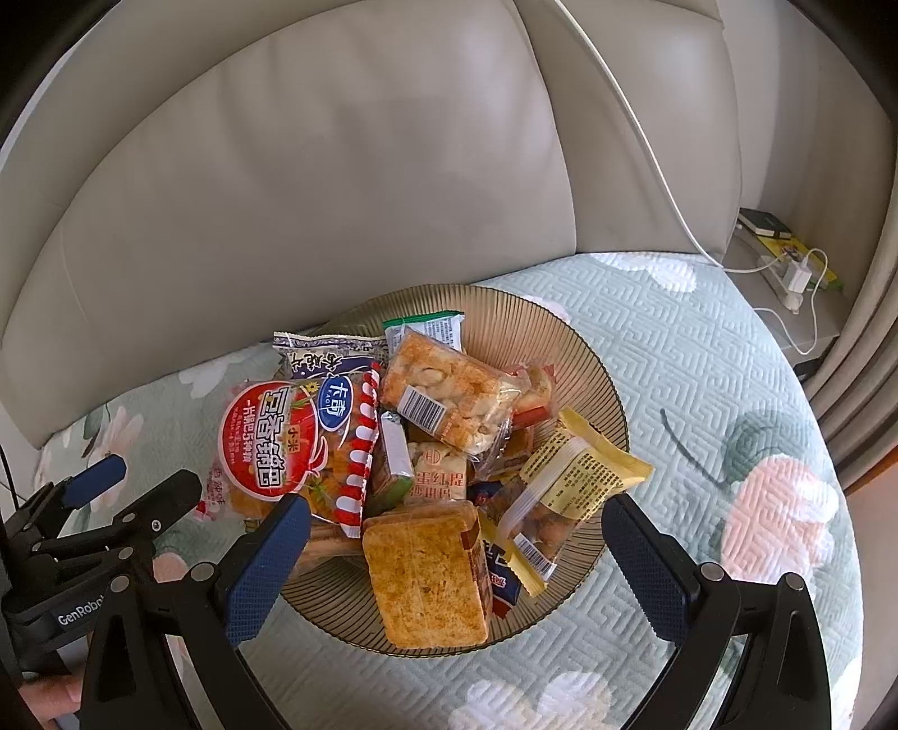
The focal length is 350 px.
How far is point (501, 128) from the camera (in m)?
0.248
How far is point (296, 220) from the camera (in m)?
0.264
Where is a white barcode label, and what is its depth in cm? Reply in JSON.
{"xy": [425, 411], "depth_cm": 20.4}
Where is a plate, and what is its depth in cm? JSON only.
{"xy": [506, 331], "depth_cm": 26.8}
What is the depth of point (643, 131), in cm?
23.4
